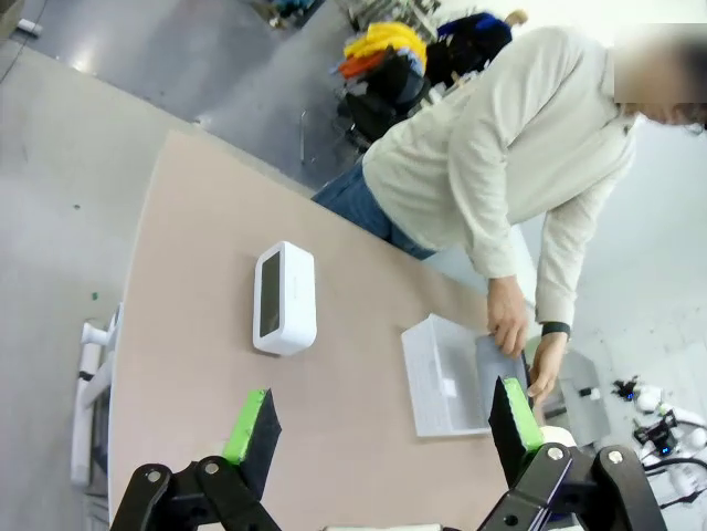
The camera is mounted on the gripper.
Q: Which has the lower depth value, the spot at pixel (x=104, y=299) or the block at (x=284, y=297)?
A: The block at (x=284, y=297)
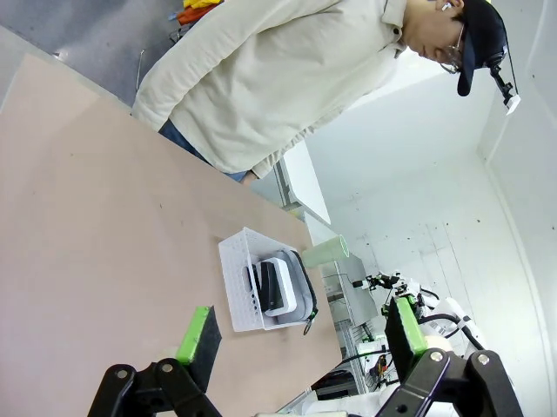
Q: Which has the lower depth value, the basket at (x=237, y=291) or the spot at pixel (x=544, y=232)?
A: The basket at (x=237, y=291)
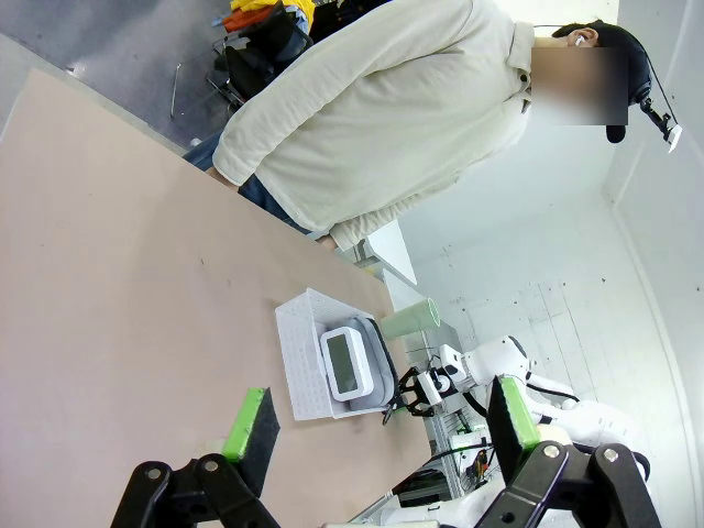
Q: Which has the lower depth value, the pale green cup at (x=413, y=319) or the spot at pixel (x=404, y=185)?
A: The spot at pixel (x=404, y=185)
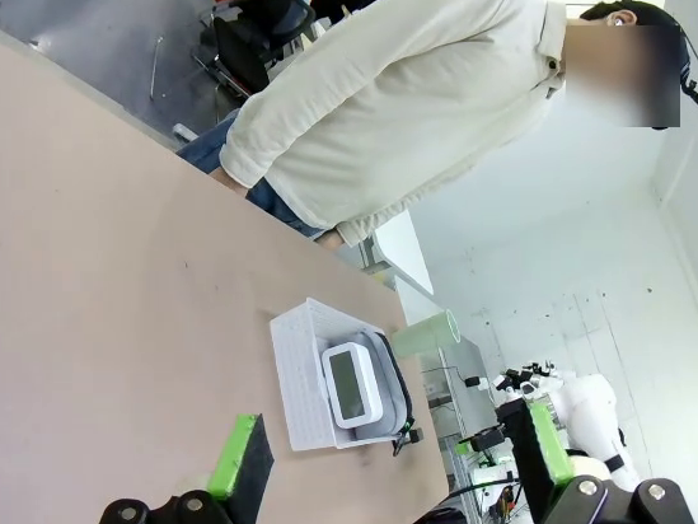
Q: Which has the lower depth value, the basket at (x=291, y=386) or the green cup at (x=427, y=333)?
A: The basket
